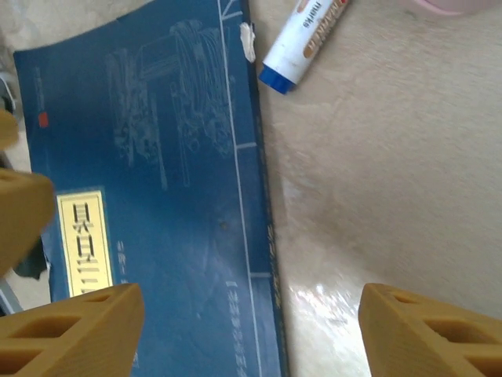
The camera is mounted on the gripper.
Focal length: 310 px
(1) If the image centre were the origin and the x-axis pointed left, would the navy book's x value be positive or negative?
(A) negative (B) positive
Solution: B
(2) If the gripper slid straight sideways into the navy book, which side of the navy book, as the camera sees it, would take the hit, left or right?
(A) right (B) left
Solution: A
